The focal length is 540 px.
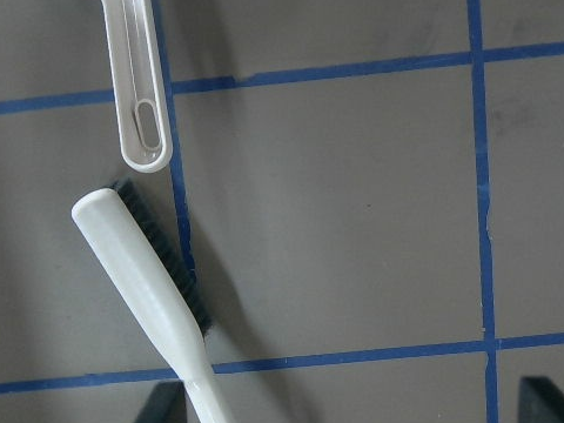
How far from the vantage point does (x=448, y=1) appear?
0.40 metres

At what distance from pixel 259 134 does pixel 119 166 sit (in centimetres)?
11.6

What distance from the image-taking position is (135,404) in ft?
1.59

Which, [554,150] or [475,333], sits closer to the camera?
[554,150]

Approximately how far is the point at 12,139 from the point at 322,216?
25.6 centimetres

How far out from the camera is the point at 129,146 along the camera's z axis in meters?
0.35

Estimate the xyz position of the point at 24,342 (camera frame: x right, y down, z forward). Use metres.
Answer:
(-0.219, 0.111, 0.480)

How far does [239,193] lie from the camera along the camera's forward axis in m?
0.44

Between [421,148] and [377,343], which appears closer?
[421,148]

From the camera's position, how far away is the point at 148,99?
14.00 inches

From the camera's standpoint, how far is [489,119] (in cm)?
41.6

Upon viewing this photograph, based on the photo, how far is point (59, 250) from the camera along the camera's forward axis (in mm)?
461

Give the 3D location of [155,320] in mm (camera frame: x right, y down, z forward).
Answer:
(-92, 79, 405)

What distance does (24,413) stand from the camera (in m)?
0.49

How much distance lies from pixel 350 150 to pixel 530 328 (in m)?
0.21

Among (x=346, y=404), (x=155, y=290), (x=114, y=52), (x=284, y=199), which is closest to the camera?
(x=114, y=52)

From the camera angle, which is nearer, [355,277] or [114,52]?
[114,52]

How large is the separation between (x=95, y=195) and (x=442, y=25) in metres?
0.29

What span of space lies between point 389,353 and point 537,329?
126 mm

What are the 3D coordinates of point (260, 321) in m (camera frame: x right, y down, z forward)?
(-0.018, 0.092, 0.462)

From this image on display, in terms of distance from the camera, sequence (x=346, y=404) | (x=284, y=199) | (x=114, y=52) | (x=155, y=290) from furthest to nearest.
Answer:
(x=346, y=404), (x=284, y=199), (x=155, y=290), (x=114, y=52)

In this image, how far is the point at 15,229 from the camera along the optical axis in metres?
0.46

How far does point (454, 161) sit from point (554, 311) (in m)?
0.15
